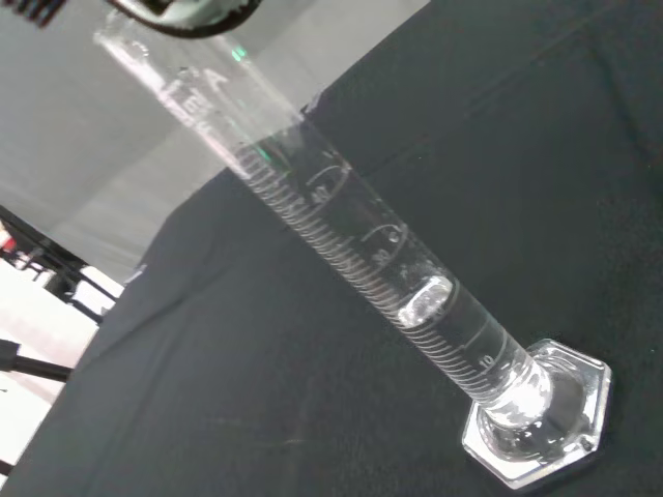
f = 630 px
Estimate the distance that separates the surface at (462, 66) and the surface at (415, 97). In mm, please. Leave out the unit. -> 52
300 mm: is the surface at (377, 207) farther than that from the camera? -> no
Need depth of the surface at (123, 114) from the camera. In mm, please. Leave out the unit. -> 1606
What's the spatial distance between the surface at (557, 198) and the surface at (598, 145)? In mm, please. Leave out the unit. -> 38
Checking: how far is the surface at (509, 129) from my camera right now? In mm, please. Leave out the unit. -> 426
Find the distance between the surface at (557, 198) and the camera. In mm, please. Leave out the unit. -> 337
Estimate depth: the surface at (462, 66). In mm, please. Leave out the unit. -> 563
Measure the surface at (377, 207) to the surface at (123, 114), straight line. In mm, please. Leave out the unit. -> 1541
